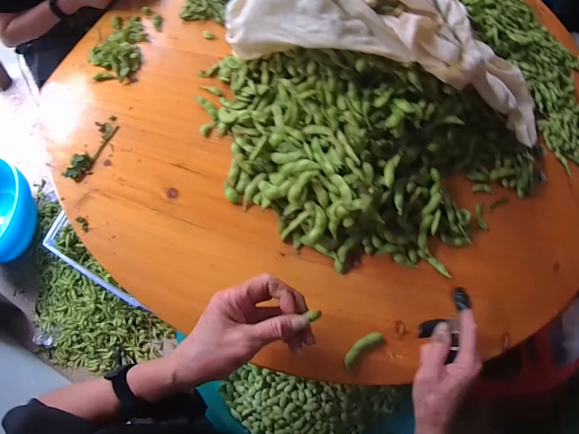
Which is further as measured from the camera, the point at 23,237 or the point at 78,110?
the point at 23,237

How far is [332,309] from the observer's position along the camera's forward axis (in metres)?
0.41

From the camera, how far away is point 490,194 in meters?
0.46

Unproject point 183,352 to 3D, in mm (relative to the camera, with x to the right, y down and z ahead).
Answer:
(-91, 125, 292)

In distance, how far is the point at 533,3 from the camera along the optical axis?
2.402 ft

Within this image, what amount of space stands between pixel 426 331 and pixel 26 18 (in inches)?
35.87

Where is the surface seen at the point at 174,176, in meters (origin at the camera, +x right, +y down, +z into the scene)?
(-0.153, -0.051, 0.451)

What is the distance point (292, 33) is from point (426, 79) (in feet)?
0.57

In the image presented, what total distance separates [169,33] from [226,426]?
2.120ft

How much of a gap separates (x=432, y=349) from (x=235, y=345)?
0.655ft

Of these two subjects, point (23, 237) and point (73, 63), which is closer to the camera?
point (73, 63)

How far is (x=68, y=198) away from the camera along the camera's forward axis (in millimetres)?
427

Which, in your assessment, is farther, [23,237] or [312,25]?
[23,237]

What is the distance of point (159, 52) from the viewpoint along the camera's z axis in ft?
1.77

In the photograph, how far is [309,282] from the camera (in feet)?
1.38

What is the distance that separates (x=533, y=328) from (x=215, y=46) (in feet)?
2.22

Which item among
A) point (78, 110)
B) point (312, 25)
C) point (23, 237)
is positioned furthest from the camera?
point (23, 237)

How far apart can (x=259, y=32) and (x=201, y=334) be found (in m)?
0.35

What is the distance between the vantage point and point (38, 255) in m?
1.08

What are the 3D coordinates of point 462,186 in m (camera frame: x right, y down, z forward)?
(0.251, -0.034, 0.471)

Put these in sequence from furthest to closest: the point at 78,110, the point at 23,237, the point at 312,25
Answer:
the point at 23,237 > the point at 78,110 > the point at 312,25

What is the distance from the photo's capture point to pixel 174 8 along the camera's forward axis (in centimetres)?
58.2

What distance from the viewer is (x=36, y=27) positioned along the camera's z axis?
0.55 meters
